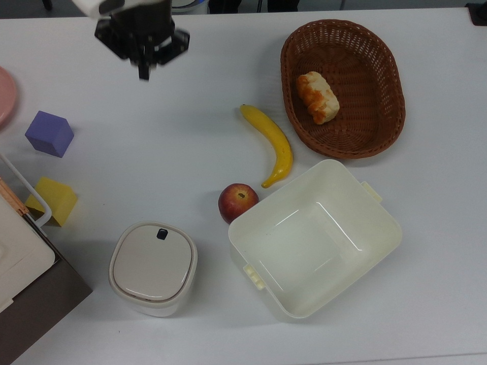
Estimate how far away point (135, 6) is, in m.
0.51
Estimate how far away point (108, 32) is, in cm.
60.0
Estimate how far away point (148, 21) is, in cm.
53.5
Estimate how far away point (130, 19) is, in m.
0.53
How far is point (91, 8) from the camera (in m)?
0.47
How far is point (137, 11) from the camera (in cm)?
51.9
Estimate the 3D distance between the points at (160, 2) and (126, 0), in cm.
5.0
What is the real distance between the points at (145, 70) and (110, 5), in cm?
18.2
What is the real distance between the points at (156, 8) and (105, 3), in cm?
7.2
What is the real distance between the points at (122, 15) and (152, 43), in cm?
6.7
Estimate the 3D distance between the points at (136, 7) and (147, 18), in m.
0.02
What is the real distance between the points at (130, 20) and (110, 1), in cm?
6.1
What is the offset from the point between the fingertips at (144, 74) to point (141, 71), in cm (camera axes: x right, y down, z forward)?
-0.1, 0.1, -2.0
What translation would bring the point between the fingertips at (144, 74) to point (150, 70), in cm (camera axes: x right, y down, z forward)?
1.2, -0.1, -2.1
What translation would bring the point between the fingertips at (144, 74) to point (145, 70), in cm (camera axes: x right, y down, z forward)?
0.5, 0.1, -2.5
